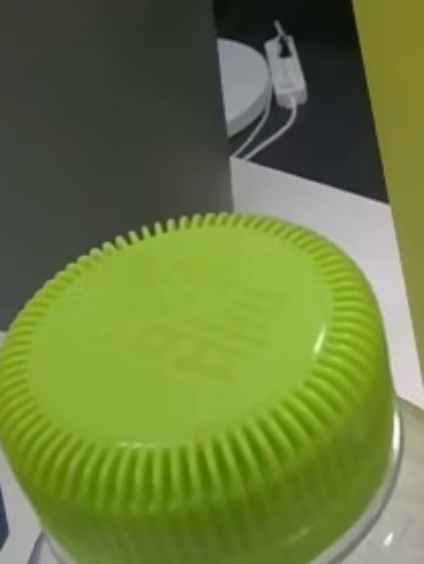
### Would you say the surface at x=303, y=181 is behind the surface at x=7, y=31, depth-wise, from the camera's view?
yep

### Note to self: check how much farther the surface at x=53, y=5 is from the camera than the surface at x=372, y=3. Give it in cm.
Around 13.7 centimeters deeper.

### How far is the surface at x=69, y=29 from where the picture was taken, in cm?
I'd estimate 27.8 centimeters.

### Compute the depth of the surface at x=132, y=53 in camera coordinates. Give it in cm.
That's 29.8 centimeters.

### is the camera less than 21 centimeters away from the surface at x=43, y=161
nope

